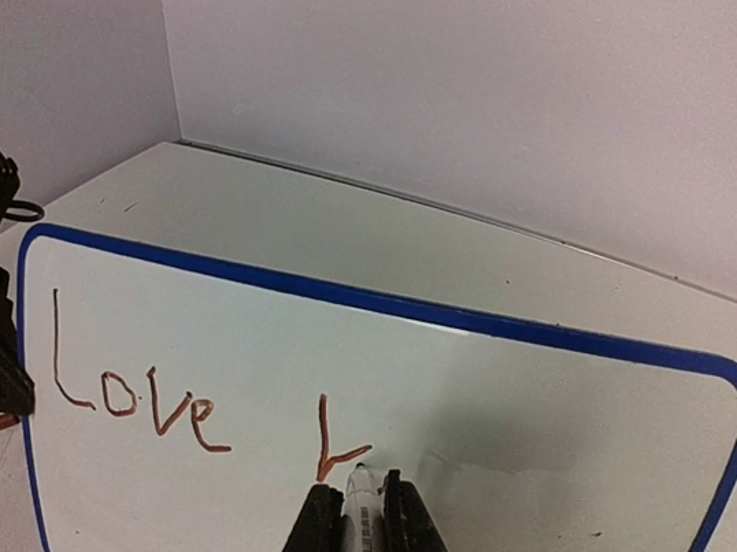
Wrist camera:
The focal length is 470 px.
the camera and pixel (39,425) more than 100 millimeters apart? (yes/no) yes
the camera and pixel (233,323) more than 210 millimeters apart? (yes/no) no
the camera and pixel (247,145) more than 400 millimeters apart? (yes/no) yes
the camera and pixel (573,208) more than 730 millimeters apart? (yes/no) no
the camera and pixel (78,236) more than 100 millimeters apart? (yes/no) yes
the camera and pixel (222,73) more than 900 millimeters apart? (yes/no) no
